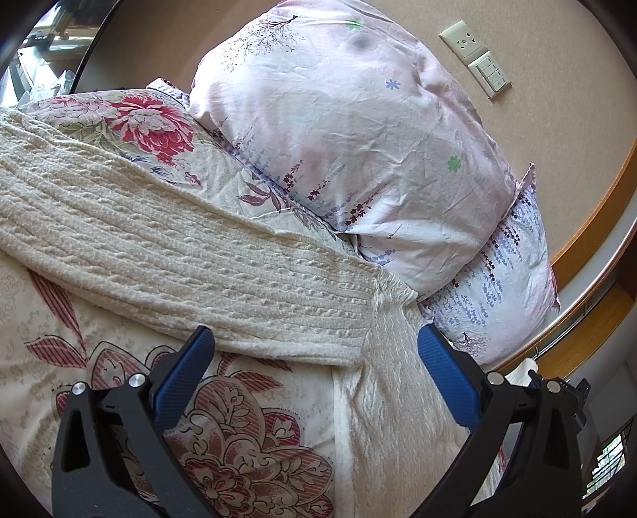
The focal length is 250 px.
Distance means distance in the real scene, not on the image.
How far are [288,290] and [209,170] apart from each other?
151 mm

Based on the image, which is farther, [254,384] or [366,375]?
[366,375]

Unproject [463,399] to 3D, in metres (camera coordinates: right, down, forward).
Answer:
(0.050, 0.047, 0.062)

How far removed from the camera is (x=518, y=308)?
0.419m

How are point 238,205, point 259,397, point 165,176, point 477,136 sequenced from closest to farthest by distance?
point 259,397
point 165,176
point 238,205
point 477,136

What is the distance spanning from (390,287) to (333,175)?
0.186 meters

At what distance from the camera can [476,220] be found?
330mm

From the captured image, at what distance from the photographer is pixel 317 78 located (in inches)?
9.17

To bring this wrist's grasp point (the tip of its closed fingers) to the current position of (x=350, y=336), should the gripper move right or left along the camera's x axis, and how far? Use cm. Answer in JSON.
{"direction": "right", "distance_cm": 3.0}

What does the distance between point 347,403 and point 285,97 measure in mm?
303

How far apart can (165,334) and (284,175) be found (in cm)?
24.4

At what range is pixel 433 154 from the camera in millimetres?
275

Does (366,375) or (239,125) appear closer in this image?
(366,375)

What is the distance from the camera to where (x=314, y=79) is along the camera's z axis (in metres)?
0.233

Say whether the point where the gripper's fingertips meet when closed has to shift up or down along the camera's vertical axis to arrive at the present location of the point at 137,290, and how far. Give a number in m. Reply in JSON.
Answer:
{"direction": "up", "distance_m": 0.020}

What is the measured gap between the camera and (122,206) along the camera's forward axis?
0.115m

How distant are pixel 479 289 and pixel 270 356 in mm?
459

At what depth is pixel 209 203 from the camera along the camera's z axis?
6.94 inches

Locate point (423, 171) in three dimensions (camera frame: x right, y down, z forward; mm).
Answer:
(138, -116, 285)

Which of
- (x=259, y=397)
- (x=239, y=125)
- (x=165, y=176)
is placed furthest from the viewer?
(x=239, y=125)

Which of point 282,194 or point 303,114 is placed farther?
point 282,194

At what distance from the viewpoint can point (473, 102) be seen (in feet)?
1.117

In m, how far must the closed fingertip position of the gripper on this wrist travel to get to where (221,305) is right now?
0.056

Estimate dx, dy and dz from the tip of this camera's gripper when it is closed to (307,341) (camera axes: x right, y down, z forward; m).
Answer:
(-0.006, 0.020, 0.028)

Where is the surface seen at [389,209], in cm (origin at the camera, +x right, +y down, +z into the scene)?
(9.5, -6.7, 30.9)

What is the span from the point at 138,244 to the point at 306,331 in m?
0.127

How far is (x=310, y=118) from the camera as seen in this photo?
24.7cm
